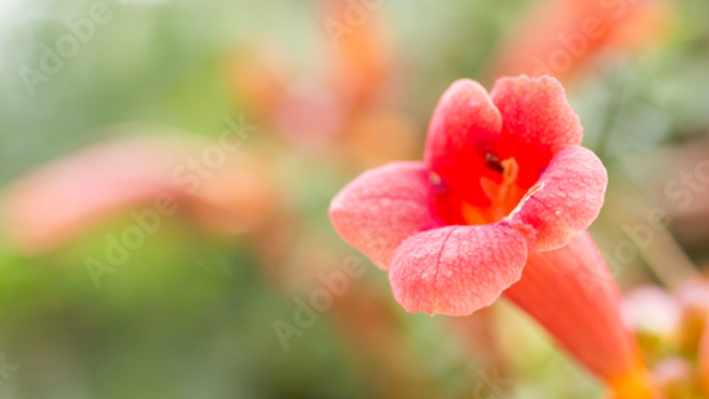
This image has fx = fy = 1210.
Guess how far the flower petal at (457, 267) is from the lens. In inches, please. Approx. 5.2 in
Estimate the distance from the camera to the point at (601, 341). In inches, please. Approx. 6.6 in
I want to know how far the point at (607, 330) is from the flower petal at (457, 267). In inches, please. Approx. 1.5 in
